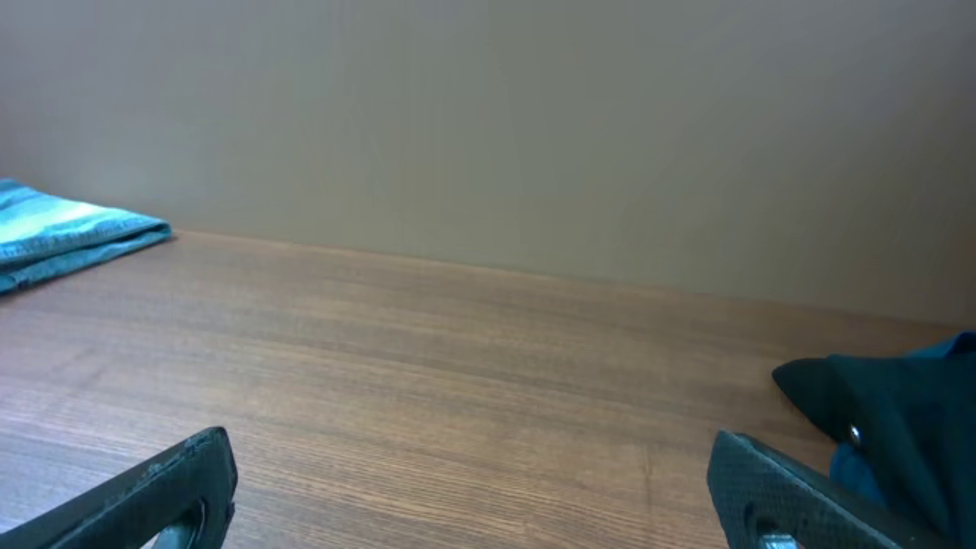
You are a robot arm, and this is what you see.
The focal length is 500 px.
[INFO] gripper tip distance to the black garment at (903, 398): 34.6 cm.
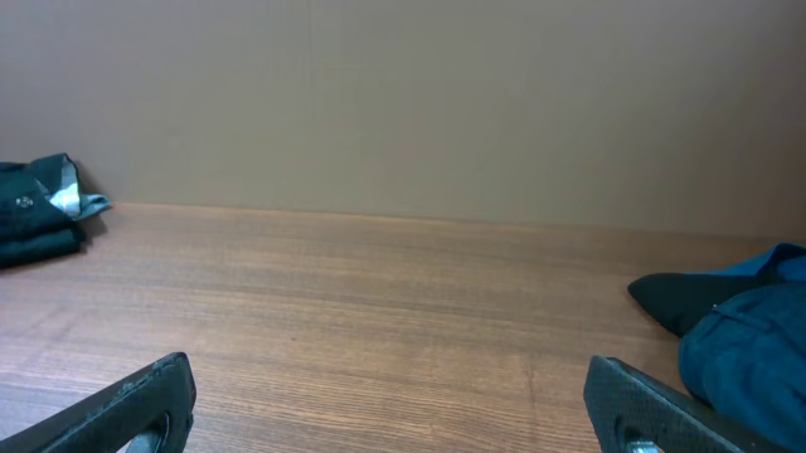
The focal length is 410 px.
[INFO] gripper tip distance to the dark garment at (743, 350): 32.4 cm.
